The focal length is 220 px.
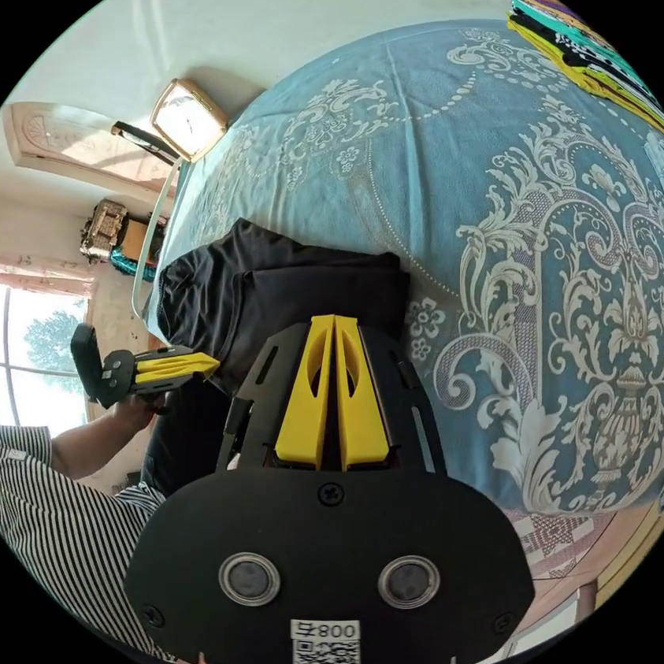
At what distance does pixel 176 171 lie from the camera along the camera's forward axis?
3.032 feet

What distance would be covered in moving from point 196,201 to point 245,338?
31.48 inches

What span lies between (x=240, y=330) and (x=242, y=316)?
0.087ft

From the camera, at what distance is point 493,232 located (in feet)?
0.611

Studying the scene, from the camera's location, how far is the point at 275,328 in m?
0.329

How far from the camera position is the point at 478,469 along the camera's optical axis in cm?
16.8

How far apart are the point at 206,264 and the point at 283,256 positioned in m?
0.332

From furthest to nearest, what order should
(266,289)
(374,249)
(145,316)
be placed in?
(145,316)
(266,289)
(374,249)

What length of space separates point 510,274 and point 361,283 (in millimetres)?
162

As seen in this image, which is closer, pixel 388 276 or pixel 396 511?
pixel 396 511

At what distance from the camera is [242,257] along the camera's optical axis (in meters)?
0.425

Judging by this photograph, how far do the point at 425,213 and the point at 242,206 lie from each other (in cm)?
46.8

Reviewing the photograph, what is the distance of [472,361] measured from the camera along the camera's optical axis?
19.3 centimetres

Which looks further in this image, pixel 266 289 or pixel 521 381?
pixel 266 289

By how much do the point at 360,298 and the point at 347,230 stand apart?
12.0 cm

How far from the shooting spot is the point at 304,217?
0.350m

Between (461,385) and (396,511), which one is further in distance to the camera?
(461,385)

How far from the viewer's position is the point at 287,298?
31.6cm

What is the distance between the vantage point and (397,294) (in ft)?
0.737

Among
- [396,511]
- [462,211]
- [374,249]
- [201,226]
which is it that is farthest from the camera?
[201,226]

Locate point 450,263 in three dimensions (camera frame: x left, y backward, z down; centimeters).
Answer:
(-12.8, -21.4, -7.4)

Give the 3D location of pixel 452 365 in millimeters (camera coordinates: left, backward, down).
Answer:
(-122, -203, 35)

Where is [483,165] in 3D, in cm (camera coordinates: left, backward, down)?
(-18.8, -18.7, -20.5)
